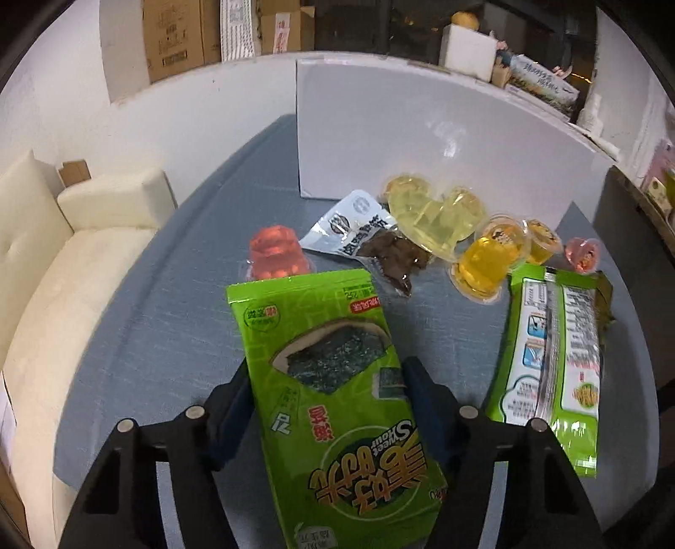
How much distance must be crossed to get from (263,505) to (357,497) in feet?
0.157

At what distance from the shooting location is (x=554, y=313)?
0.120m

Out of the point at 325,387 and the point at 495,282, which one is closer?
the point at 325,387

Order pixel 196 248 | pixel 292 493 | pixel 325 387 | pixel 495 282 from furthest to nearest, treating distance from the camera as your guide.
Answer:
pixel 196 248 → pixel 495 282 → pixel 325 387 → pixel 292 493

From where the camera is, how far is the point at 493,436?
0.200 ft

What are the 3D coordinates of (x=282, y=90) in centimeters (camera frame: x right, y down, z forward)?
(-10.2, -40.5, 39.7)

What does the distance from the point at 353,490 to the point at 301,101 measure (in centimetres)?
22.2

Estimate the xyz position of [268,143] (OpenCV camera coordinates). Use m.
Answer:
(-0.086, -0.198, 0.299)

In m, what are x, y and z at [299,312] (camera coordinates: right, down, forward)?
(-0.015, 0.009, 0.119)

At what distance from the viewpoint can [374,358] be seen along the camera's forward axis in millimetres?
109

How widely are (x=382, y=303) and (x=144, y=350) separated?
0.499 ft

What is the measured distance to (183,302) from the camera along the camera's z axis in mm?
149

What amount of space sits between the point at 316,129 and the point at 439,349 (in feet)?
0.562

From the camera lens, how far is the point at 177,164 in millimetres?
550

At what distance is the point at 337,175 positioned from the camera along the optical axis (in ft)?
0.643

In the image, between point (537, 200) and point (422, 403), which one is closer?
point (422, 403)

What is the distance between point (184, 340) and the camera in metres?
0.134

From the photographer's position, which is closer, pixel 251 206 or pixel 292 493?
pixel 292 493

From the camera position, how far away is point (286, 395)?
0.097 m

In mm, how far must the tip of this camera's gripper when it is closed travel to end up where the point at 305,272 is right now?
56

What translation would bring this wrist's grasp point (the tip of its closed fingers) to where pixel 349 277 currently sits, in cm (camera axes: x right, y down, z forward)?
(0.9, -4.2, 0.2)

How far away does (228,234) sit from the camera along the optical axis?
7.39 inches

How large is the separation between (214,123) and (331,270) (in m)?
0.546

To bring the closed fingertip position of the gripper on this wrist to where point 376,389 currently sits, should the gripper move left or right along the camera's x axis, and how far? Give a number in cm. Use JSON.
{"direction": "right", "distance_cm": 1.8}

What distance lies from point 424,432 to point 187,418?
0.084m

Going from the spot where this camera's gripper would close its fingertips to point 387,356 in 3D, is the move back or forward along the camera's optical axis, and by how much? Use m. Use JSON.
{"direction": "back", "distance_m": 0.020}

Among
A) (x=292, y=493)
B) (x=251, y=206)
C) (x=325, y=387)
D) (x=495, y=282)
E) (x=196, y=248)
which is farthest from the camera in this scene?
(x=251, y=206)
